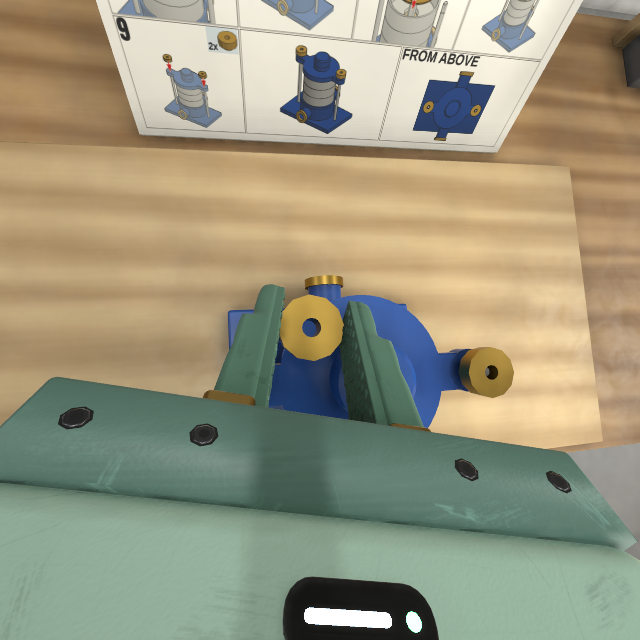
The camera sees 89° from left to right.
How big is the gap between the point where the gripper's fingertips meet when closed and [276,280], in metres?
0.198

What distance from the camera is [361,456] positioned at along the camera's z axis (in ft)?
0.198

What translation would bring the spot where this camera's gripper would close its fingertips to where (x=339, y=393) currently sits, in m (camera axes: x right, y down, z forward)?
(0.014, 0.043, 0.018)

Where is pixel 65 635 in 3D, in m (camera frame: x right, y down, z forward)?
(-0.026, 0.032, 0.032)

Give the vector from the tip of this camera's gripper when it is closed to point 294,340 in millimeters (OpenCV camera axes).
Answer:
(-8, 13, -9)

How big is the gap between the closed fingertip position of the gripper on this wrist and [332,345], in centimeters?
1.9

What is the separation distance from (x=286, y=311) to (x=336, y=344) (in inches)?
1.07

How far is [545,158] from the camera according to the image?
42.8 cm

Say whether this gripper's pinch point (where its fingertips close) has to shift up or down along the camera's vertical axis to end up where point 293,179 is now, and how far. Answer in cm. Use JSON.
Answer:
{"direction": "up", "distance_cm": 15.0}

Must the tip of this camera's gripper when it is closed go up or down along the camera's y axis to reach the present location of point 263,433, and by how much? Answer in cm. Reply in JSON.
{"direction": "down", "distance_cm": 2.5}

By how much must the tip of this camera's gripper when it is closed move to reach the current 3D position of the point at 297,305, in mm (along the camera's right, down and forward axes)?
(-7, -3, -7)

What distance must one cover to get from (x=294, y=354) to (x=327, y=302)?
0.028 m

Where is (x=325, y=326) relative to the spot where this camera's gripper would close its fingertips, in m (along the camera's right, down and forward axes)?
(0.006, 0.007, -0.006)

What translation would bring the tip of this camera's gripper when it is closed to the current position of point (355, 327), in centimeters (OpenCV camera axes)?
(1.8, 0.7, -2.4)

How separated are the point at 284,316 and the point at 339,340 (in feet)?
0.089

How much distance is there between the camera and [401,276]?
1.201 feet

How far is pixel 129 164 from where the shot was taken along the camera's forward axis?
1.073ft

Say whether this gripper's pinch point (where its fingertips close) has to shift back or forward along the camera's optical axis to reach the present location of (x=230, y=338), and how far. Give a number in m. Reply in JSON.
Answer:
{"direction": "forward", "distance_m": 0.165}

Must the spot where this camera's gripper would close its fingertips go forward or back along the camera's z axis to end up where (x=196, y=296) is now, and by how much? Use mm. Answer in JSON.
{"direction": "forward", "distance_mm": 174}

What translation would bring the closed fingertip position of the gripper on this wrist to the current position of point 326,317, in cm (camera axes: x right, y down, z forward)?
(0.6, 0.3, -0.6)
